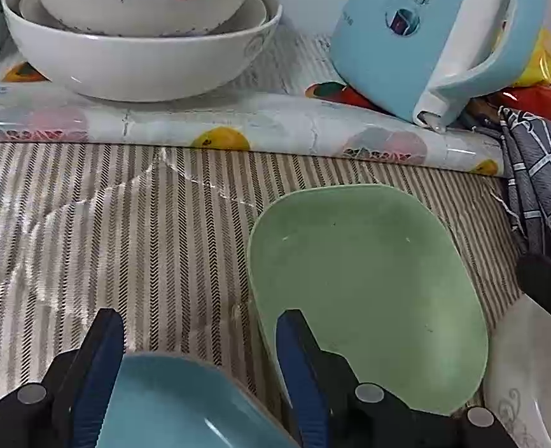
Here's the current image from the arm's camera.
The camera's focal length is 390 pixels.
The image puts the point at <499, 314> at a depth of 10.3 inches.
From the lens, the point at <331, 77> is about 13.6 inches away.
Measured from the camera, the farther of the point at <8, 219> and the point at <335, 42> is the point at <335, 42>.
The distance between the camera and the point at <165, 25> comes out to 7.4 inches.
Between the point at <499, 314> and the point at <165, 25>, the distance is 11.9 inches.
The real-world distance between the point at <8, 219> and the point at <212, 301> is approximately 4.9 inches.
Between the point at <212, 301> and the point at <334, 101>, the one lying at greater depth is the point at <334, 101>.
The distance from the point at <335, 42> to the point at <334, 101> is 2.6 inches.
